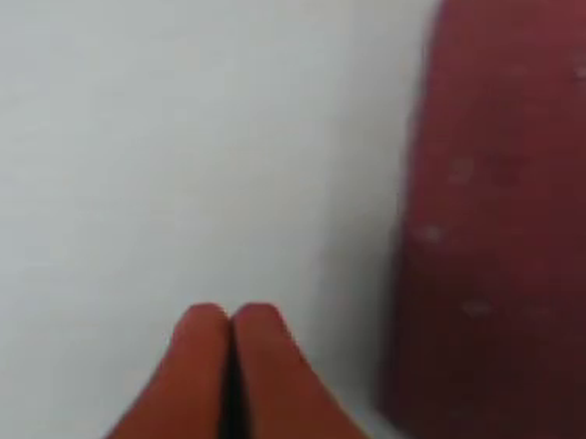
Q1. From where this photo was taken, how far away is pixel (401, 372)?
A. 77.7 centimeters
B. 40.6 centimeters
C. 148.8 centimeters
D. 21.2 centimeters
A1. D.

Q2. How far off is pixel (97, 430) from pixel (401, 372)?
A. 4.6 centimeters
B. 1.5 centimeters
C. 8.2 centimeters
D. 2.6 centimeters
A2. C.

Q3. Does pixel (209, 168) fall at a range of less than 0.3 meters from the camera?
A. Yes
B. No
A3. A.

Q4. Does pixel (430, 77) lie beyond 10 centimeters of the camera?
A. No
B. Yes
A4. B.

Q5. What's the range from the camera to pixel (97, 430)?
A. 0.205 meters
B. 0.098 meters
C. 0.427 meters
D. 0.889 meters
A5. A.

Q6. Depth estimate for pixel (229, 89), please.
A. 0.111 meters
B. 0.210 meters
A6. B.

